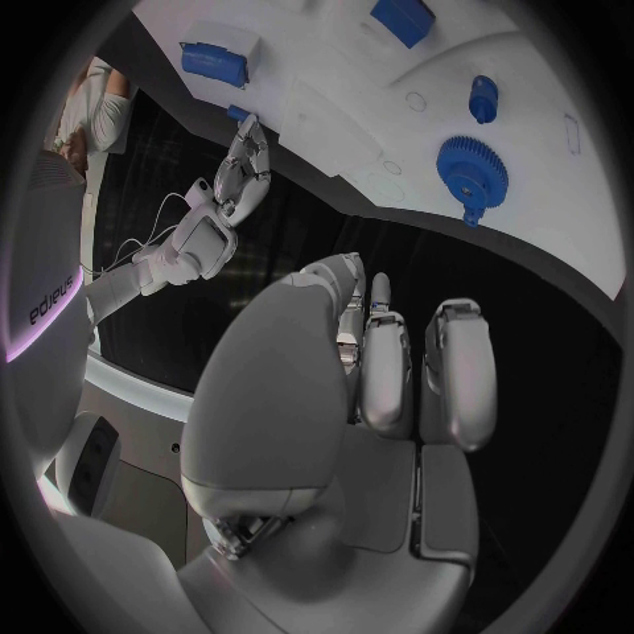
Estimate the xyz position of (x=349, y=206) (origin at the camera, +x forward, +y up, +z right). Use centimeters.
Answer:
(46.2, 25.2, 8.3)

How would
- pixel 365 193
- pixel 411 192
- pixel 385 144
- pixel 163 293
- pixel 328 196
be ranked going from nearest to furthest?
pixel 385 144 < pixel 411 192 < pixel 365 193 < pixel 328 196 < pixel 163 293

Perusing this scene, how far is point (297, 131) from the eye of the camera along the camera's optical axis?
181 mm

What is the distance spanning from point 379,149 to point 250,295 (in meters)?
1.056

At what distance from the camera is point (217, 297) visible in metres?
1.024

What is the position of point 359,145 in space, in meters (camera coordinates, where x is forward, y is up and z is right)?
(0.152, 0.145, 0.042)

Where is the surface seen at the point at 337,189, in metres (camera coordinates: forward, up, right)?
(0.389, 0.250, 0.043)

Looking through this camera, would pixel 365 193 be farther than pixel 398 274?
No

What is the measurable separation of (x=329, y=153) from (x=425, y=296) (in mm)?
398

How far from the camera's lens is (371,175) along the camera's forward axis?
0.222m

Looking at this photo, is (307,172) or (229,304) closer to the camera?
(307,172)

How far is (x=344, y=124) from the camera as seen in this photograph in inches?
5.36

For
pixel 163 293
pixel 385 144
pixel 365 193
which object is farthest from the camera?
pixel 163 293

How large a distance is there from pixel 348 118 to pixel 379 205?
20.3 cm

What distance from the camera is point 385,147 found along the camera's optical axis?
148 millimetres

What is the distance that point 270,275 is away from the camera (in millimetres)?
1077

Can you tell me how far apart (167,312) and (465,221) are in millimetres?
1417

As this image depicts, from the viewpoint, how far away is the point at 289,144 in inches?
8.76

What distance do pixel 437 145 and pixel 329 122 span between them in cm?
10.5

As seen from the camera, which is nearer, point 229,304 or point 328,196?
point 328,196

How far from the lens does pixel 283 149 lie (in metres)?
0.310

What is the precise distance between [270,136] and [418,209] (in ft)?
0.938

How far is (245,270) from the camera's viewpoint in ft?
3.331
